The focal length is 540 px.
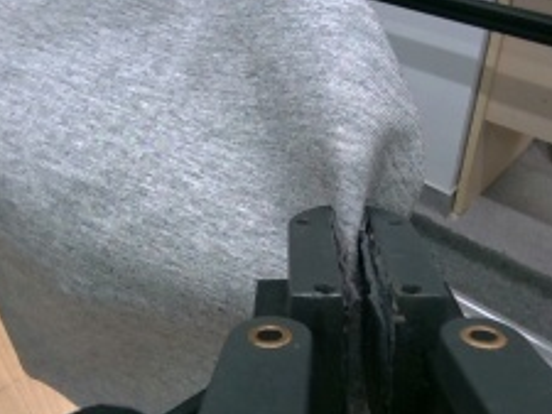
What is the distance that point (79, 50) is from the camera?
153 millimetres

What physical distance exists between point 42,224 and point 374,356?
94mm

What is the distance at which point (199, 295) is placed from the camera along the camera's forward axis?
0.122 metres

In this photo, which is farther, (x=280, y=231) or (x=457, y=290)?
(x=457, y=290)

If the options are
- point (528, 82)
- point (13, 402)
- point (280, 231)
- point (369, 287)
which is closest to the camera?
point (369, 287)

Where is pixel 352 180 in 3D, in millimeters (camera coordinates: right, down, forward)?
(15, -5, 103)

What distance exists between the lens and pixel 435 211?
1.562 m

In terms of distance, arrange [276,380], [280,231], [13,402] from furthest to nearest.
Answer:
1. [13,402]
2. [280,231]
3. [276,380]

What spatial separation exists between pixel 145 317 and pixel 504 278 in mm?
1364

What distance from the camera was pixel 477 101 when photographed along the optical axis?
4.371 ft

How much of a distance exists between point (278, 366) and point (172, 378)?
10.7cm

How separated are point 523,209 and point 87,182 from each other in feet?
5.318

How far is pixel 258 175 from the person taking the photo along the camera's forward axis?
12.6 cm

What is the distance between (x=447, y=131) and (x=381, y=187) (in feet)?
4.565

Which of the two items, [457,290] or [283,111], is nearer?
[283,111]

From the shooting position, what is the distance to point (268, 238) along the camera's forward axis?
0.117m

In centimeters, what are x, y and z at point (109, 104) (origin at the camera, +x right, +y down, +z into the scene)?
(-4.3, -2.7, 14.1)

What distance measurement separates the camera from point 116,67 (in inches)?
5.77

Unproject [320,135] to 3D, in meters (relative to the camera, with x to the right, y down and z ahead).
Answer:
(0.009, -0.015, 0.110)

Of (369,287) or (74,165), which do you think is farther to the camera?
(74,165)

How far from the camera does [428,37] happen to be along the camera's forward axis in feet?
4.351

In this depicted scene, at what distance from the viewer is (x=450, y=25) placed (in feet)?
4.163
